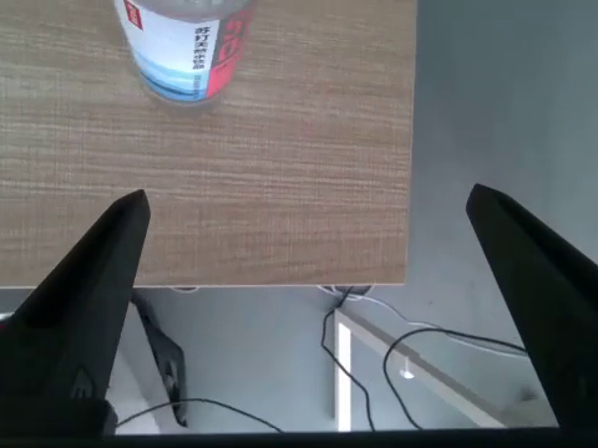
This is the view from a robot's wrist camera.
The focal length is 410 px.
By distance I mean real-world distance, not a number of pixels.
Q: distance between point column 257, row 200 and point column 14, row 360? About 224 mm.
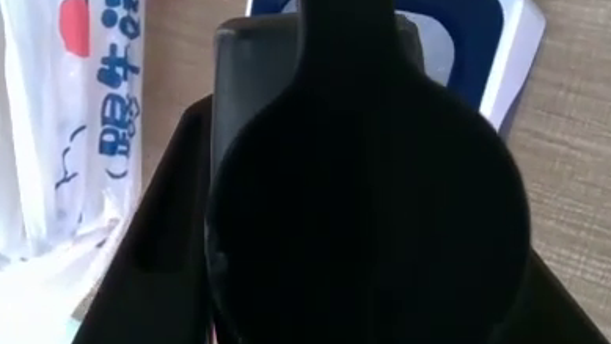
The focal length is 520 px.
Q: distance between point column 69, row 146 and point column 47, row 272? About 69 mm.
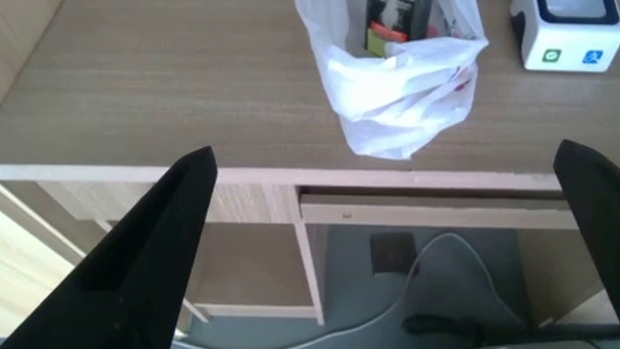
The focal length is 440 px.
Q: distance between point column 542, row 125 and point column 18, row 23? About 582 mm.
